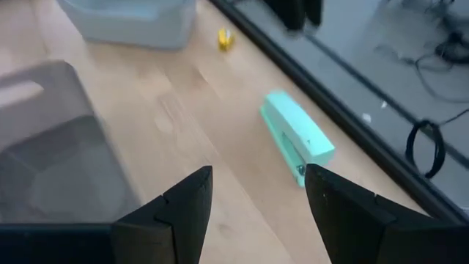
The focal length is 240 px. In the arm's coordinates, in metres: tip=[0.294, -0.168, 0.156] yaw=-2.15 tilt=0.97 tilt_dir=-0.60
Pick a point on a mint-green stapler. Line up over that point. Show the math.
Mint-green stapler: at (306, 147)
Spot straight below the gripper: (241, 242)
Gap right in the picture ≈ 0.063 m
Gap up in the picture ≈ 0.078 m
Picture right, in the arm's axes = (cos(yaw), sin(yaw)) = (cos(-2.15), sin(-2.15)) = (-0.547, -0.837)
Picture up, in the arm's axes = (-sin(yaw), cos(yaw)) = (0.837, -0.547)
Move = gap right × picture right + gap up × picture up = 0.063 × (-0.547, -0.837) + 0.078 × (0.837, -0.547) = (0.031, -0.095) m
New position = tip + move = (0.294, -0.168) + (0.031, -0.095) = (0.325, -0.263) m
Length of the move = √(0.031² + (-0.095)²) = 0.100 m
Lined up already (within 0.02 m)? 0.100 ≥ 0.02, so no
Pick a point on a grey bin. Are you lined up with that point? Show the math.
Grey bin: at (150, 23)
Spot straight below the gripper: (241, 242)
Gap right in the picture ≈ -0.133 m
Gap up in the picture ≈ 0.281 m
Picture right, in the arm's axes = (cos(yaw), sin(yaw)) = (cos(-2.15), sin(-2.15)) = (-0.547, -0.837)
Picture up, in the arm's axes = (-sin(yaw), cos(yaw)) = (0.837, -0.547)
Move = gap right × picture right + gap up × picture up = -0.133 × (-0.547, -0.837) + 0.281 × (0.837, -0.547) = (0.308, -0.042) m
New position = tip + move = (0.294, -0.168) + (0.308, -0.042) = (0.602, -0.210) m
Length of the move = √(0.308² + (-0.042)²) = 0.311 m
Lined up (within 0.02 m)? 0.311 ≥ 0.02, so no
